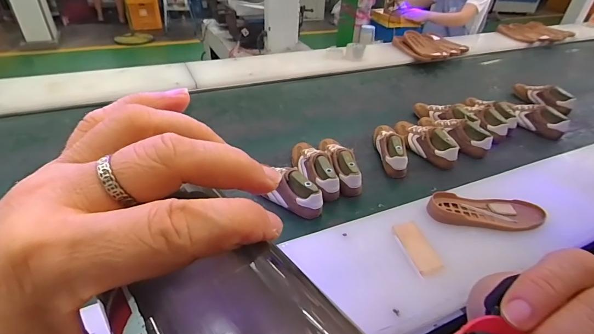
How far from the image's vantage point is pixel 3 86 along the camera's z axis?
3.738 feet

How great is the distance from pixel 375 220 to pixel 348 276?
0.178 metres

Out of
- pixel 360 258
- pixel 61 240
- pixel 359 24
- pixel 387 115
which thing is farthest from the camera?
pixel 359 24

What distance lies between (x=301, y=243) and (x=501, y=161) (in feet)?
2.804

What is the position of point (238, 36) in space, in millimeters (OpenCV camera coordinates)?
(-319, -710, 1817)

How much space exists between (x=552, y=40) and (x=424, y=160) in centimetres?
191.6

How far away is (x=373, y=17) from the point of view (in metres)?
2.278

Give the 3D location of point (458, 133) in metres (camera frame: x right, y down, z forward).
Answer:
(0.522, -0.109, 1.073)

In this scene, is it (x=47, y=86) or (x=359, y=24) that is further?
(x=359, y=24)

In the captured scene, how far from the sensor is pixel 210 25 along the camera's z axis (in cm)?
219.4

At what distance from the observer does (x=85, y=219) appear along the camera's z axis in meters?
0.099

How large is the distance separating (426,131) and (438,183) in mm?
163

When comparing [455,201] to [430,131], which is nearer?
[455,201]

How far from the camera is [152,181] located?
0.113m

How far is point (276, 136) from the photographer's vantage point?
112.0 cm

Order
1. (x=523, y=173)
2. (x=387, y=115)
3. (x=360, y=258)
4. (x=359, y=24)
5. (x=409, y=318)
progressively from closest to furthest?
(x=409, y=318)
(x=360, y=258)
(x=523, y=173)
(x=387, y=115)
(x=359, y=24)

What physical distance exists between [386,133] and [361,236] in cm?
42.7

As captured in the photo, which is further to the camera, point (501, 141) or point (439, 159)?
point (501, 141)

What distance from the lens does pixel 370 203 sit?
87.0cm

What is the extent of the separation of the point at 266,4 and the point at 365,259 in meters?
1.366

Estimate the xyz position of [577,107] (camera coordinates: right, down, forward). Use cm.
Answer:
(112.2, -23.7, 133.0)

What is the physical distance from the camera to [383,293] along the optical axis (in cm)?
60.1

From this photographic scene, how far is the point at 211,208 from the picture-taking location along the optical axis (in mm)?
107
